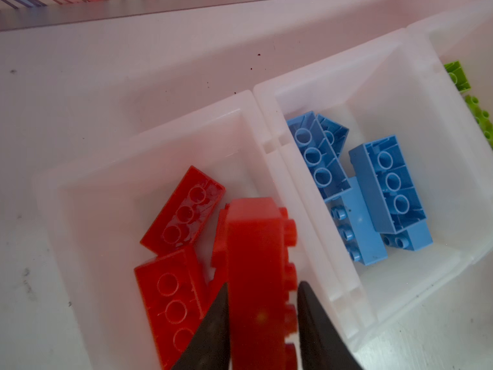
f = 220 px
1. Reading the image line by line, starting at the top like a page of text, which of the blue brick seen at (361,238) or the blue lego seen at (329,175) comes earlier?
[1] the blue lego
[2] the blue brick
1
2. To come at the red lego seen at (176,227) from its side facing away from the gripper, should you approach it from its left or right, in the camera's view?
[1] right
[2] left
2
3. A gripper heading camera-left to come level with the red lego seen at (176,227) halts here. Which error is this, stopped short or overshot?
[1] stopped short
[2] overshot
1
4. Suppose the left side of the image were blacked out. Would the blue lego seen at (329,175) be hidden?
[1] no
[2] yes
1
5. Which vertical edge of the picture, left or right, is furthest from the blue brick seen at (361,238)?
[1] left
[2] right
1
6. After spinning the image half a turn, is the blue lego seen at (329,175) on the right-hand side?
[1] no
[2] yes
1
